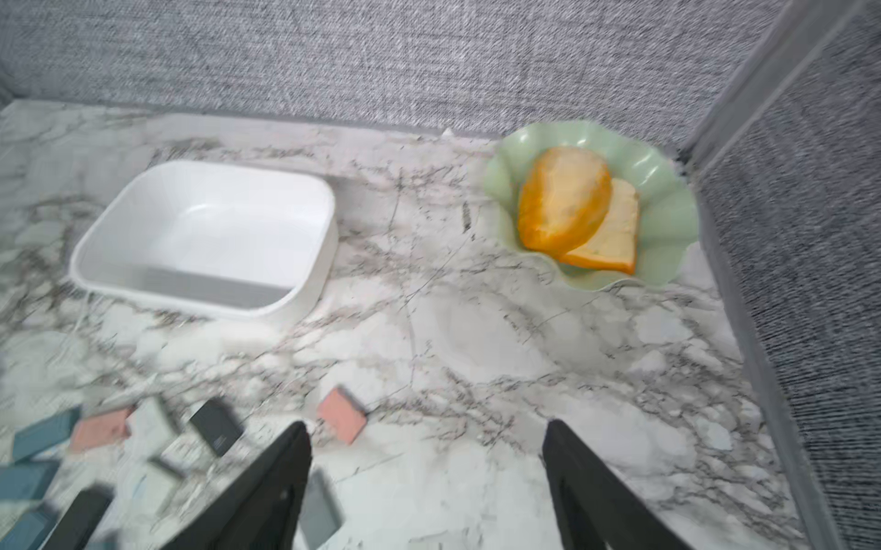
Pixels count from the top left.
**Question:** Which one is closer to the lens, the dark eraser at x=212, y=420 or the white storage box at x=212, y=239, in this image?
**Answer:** the dark eraser

